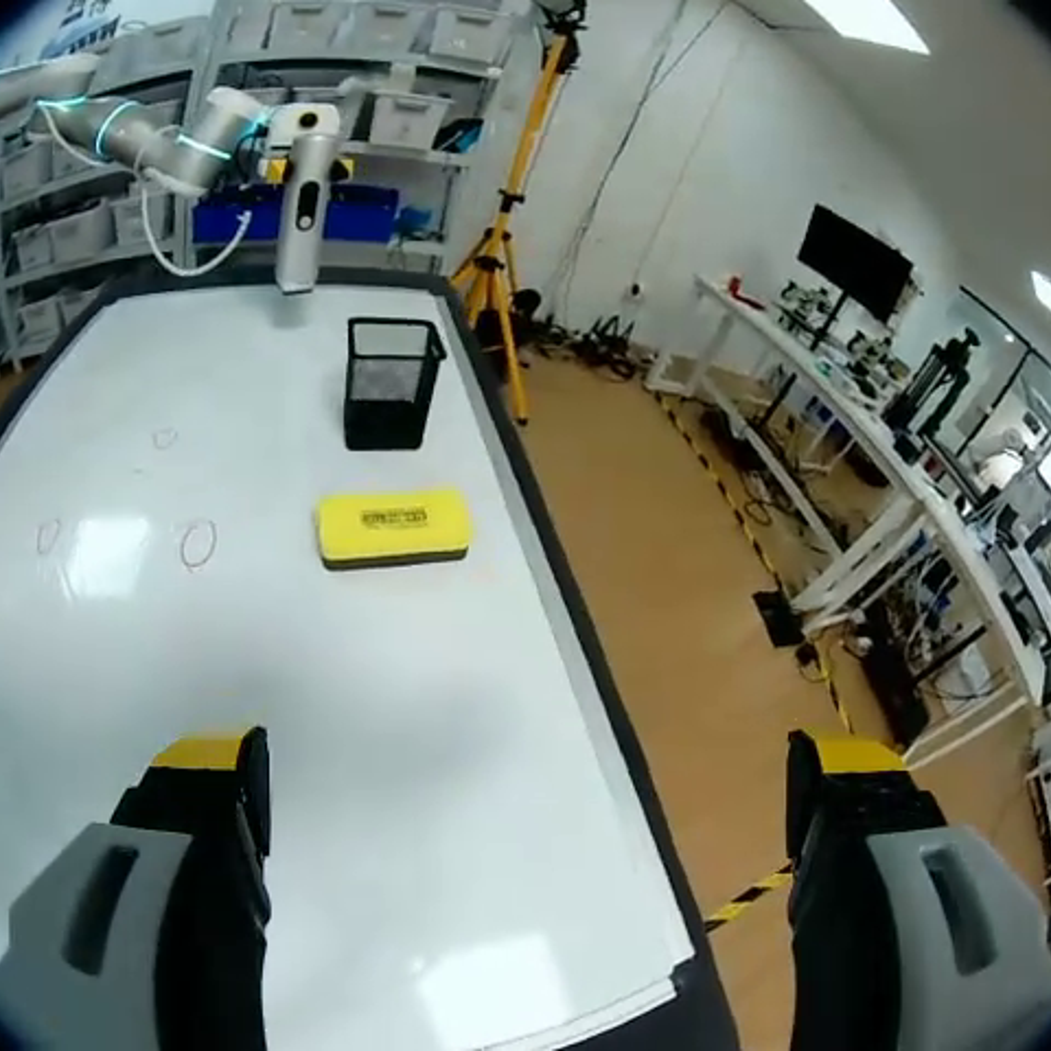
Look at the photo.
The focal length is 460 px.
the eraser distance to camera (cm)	31.0
